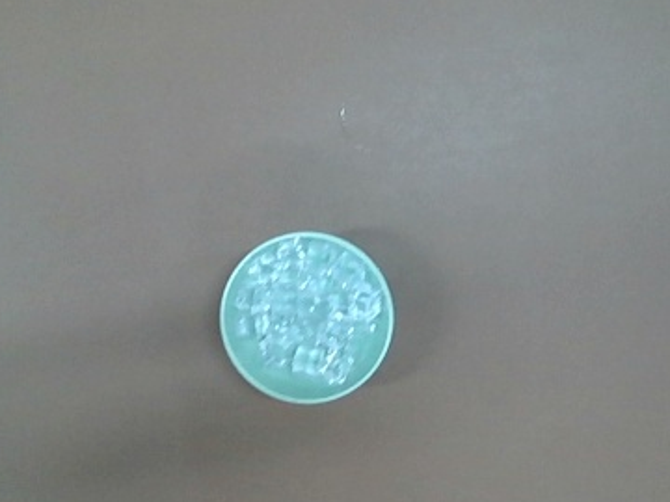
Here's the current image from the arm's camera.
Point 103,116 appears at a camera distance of 60.8cm.
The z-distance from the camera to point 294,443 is 61.8cm.
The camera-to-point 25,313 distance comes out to 62.2cm.
